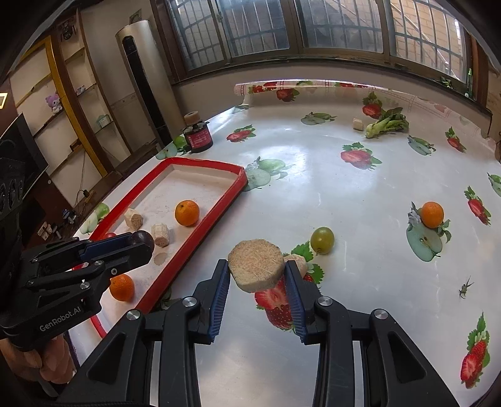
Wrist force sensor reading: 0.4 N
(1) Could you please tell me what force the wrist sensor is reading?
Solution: The wrist force sensor is reading 0.4 N.
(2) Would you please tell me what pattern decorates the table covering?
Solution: It has a printed pattern of fruit, including strawberries, with green leaves on a pale background.
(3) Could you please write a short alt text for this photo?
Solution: A robot's black gripper reaches over a table where small food-like items lie on and around a tray.
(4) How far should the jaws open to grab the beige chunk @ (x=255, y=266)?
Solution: 3.2 cm
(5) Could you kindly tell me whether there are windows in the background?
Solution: Yes, there is a row of windows behind the table.
